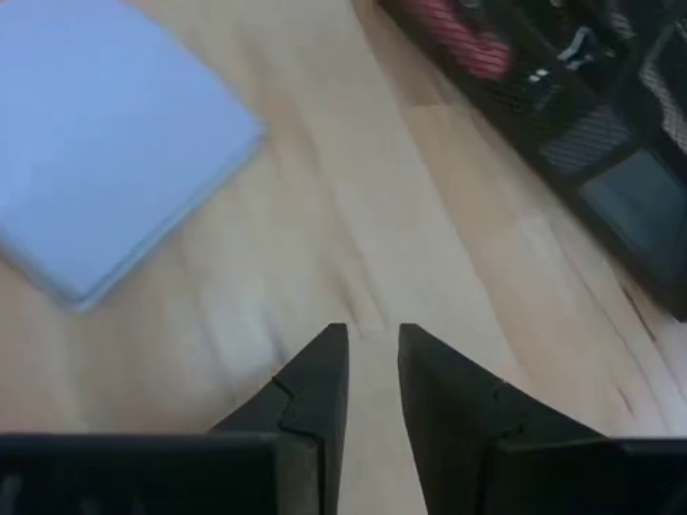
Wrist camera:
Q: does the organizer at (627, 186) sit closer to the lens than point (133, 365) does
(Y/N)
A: N
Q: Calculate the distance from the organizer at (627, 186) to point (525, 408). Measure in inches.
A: Straight line: 8.4 in.
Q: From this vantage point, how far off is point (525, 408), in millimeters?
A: I'd say 66 mm.
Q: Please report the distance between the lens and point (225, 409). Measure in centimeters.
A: That's 11.7 cm.
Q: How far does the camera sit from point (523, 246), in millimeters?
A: Roughly 188 mm.
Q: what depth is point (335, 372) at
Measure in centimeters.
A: 7.8 cm or so.
